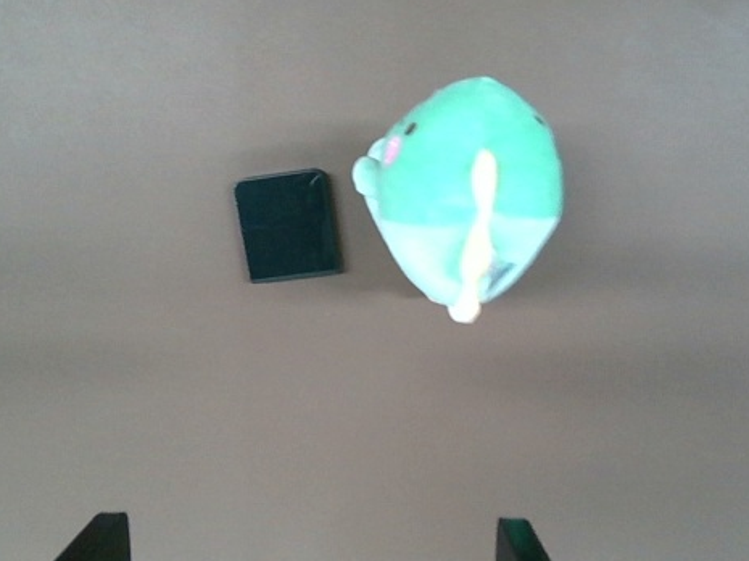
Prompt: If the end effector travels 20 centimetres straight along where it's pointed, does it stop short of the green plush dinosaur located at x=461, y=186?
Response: no

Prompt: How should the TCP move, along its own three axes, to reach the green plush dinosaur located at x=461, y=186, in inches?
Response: right by 2.5, then up by 4.0, then forward by 6.5

